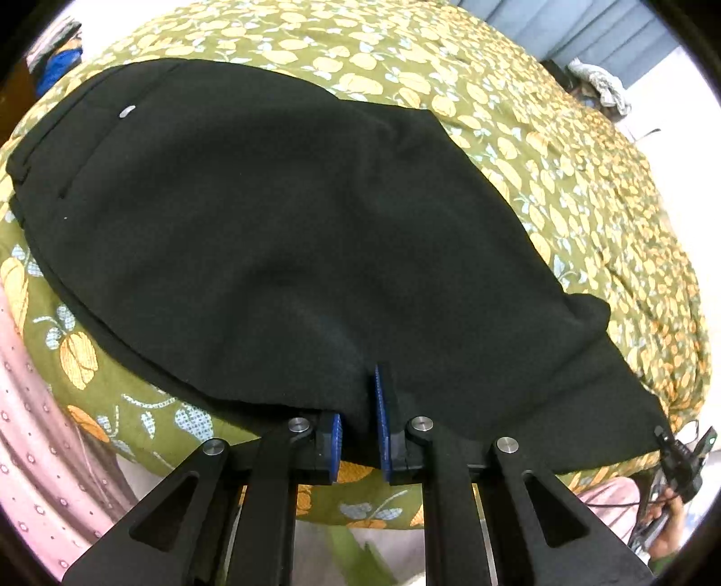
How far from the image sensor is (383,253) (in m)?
0.147

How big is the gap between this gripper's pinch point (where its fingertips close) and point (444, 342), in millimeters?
54

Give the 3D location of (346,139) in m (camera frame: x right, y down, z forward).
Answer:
(-0.007, -0.098, 0.152)

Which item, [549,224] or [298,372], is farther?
[549,224]

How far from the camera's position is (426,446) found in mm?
73

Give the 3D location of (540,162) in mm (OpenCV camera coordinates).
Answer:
(277, -207, 317)

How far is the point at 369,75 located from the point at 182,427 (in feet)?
1.137

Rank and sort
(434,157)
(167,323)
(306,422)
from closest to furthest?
(306,422), (167,323), (434,157)

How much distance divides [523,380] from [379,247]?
13.2cm

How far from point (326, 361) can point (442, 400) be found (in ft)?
0.243

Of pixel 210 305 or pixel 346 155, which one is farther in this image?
pixel 346 155

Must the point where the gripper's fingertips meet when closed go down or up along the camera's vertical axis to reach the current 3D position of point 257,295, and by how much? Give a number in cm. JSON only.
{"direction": "up", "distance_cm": 3.6}

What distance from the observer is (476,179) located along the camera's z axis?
184 mm

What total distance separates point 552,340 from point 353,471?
0.169 m

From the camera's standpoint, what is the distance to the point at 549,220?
284 millimetres

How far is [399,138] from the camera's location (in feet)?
0.569

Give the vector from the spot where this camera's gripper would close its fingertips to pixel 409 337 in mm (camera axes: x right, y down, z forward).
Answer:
(28, -14, 14)

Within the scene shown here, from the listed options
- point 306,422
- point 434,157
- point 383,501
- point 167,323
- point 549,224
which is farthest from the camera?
point 549,224

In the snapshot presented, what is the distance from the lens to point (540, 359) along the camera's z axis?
167 mm

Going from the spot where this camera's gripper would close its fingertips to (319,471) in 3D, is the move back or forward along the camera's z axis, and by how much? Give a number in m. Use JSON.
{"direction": "back", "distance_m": 0.063}

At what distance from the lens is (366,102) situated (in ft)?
0.588

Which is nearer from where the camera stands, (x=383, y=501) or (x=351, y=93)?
(x=383, y=501)

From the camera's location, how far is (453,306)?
0.506ft

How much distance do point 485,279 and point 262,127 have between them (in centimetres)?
16.7

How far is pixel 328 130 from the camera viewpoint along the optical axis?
149 mm

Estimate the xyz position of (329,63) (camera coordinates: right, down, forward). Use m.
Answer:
(-0.031, -0.258, 0.223)

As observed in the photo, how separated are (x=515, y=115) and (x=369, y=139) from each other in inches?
13.36
